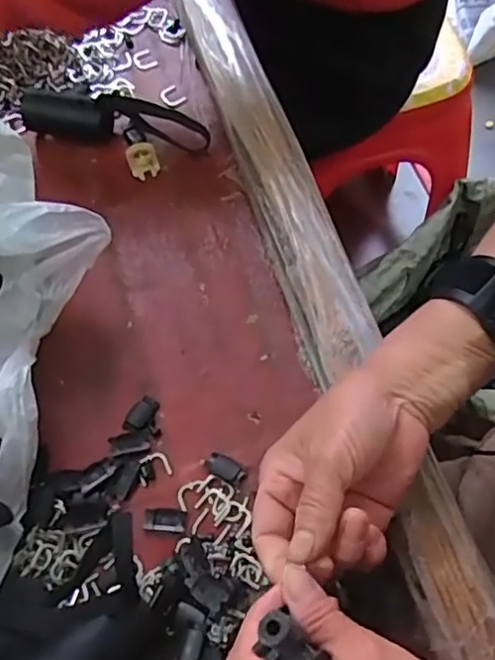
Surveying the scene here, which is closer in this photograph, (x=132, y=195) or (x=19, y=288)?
(x=19, y=288)

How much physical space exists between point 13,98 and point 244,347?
0.286m

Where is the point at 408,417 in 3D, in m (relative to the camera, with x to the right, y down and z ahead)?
(0.080, 0.044, 0.301)

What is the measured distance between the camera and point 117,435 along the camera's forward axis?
0.382 metres

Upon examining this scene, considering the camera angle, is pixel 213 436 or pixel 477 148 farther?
pixel 477 148

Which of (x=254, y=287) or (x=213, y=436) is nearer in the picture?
(x=213, y=436)

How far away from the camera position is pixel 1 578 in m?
0.333

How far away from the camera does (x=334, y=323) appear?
0.396 m

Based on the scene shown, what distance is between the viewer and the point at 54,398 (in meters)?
0.397

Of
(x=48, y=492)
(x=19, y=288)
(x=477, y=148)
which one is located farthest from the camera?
(x=477, y=148)

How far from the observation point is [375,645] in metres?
0.240

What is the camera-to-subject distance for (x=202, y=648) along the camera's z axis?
313 mm

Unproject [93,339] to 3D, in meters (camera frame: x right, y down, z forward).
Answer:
(-0.102, 0.007, 0.417)

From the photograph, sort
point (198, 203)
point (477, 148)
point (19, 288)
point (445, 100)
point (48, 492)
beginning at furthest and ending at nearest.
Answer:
point (477, 148), point (445, 100), point (198, 203), point (19, 288), point (48, 492)

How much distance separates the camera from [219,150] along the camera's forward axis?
0.490 metres

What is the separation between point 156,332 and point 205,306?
3.8 cm

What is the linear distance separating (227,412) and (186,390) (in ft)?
0.099

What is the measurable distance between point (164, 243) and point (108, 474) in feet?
0.554

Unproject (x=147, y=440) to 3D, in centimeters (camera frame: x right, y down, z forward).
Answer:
(-6.2, 6.8, 38.1)

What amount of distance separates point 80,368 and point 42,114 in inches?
8.01

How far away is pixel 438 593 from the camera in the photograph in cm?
31.7

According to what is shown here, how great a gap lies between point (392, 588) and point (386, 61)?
0.519 meters

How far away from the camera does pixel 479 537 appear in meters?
0.428
